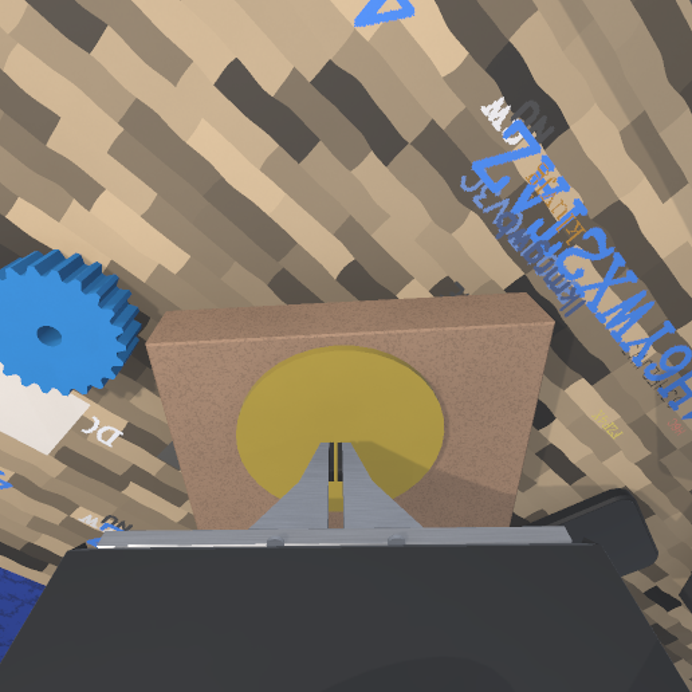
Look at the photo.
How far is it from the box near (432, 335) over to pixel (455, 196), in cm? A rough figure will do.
5 centimetres

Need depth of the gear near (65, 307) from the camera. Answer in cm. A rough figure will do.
17 centimetres

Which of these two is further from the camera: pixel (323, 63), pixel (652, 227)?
pixel (652, 227)

